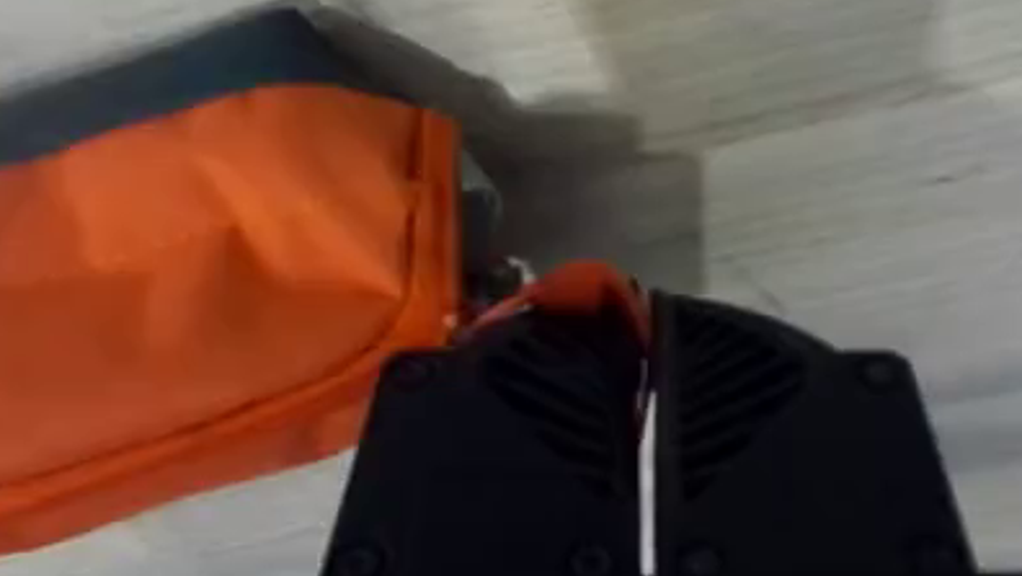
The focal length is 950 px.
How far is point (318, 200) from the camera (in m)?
0.198
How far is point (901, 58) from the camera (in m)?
0.207
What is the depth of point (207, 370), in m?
0.190
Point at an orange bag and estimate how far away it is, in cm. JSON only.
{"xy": [107, 318], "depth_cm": 17.6}
